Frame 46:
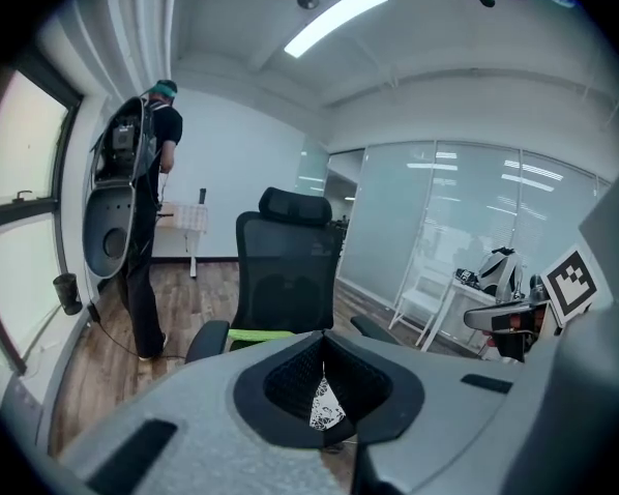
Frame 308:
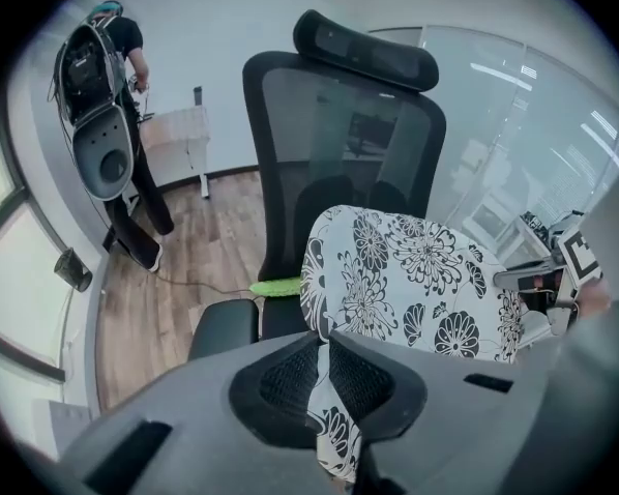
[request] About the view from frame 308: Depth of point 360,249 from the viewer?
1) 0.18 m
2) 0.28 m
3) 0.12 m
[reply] 1
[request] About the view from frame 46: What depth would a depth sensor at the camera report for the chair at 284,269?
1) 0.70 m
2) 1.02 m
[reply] 1
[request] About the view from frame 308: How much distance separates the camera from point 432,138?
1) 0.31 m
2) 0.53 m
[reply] 1
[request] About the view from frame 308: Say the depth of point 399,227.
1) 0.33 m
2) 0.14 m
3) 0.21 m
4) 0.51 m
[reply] 3
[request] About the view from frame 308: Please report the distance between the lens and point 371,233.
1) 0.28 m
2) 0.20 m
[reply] 2
